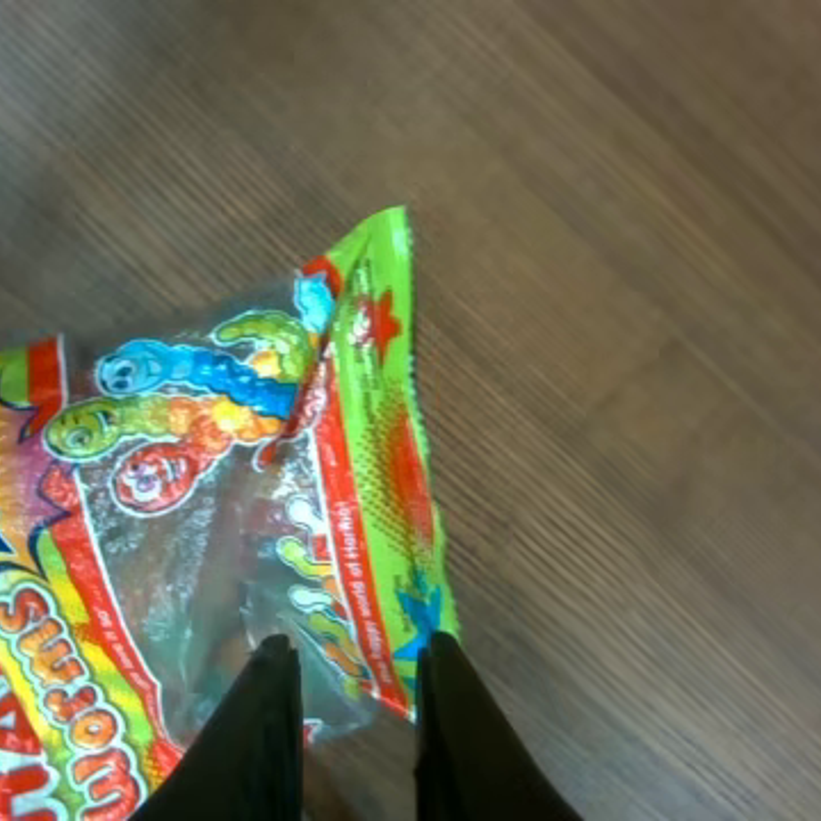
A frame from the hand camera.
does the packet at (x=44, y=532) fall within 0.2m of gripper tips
Yep
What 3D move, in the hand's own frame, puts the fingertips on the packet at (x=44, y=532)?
0.082m left, 0.039m down, 0.085m forward
